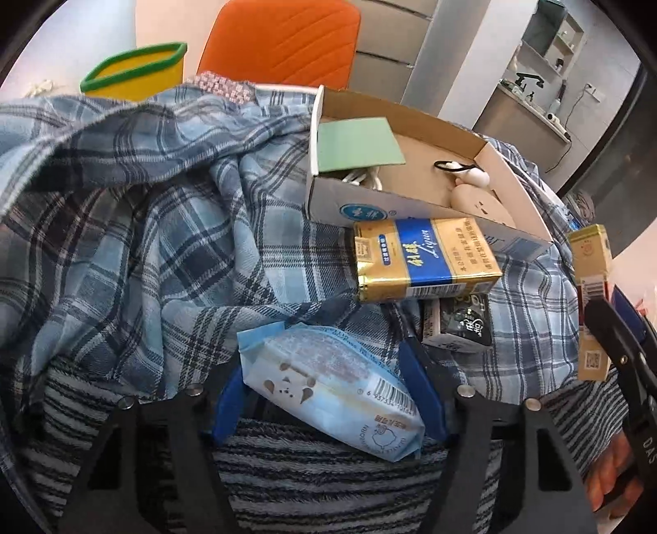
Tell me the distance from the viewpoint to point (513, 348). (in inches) Maybe 6.2 in.
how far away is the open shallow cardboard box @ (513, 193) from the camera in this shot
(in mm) That's 231 mm.
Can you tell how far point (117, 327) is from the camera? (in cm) Depth: 9.5 cm.
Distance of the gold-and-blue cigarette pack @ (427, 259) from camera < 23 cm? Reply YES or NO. YES
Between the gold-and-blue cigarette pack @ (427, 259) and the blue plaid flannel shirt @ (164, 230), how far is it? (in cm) The distance is about 16.3 cm.
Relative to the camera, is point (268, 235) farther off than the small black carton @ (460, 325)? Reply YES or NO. YES
